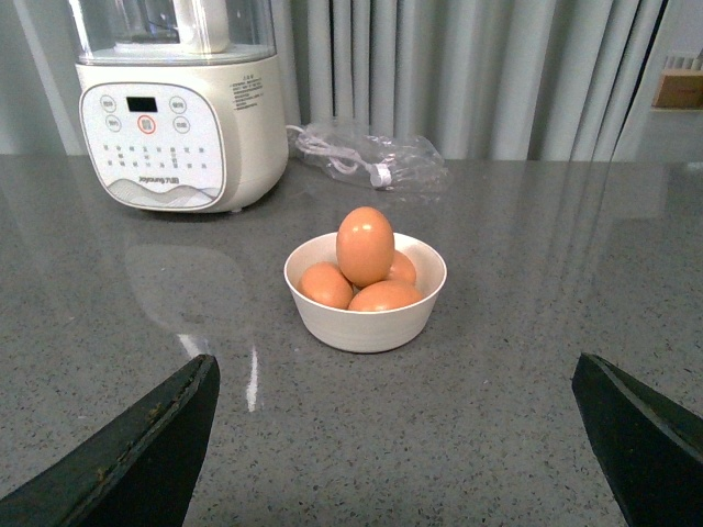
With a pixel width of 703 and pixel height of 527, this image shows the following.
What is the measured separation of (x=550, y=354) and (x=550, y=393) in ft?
0.131

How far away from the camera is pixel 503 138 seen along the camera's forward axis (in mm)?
712

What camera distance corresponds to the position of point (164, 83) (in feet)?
1.361

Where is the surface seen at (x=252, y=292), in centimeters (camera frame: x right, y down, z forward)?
(-8.7, 2.0, 37.8)

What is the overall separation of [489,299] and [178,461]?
1.065 ft

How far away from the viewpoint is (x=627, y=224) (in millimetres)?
499

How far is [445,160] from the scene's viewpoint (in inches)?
28.29

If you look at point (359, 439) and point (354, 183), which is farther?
point (354, 183)

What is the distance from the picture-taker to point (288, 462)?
23.6 cm

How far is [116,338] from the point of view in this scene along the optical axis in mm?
325

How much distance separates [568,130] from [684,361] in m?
0.497

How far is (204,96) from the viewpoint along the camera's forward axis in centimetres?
41.9

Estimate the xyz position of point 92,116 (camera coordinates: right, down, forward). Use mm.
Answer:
(-263, -154, 438)

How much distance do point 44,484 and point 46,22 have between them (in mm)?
789

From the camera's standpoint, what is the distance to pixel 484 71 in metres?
0.668

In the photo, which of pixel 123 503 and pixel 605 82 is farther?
pixel 605 82

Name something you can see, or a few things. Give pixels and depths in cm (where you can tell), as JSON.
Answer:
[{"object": "white bowl", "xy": [367, 324], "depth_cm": 28.2}, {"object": "cable", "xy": [372, 169]}]
